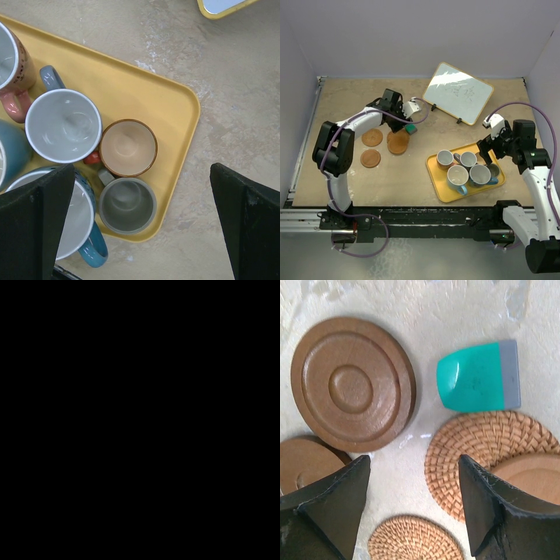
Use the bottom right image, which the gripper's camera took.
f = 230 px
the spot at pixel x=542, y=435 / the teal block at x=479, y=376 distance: 6.4 centimetres
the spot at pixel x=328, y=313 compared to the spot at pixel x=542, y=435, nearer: The spot at pixel x=542, y=435
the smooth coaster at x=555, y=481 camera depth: 16.2 centimetres
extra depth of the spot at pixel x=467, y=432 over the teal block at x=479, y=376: 2.8 centimetres
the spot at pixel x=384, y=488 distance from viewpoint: 21.5 centimetres
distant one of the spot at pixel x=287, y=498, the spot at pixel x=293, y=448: The spot at pixel x=293, y=448
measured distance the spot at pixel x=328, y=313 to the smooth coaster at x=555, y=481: 21.6 centimetres
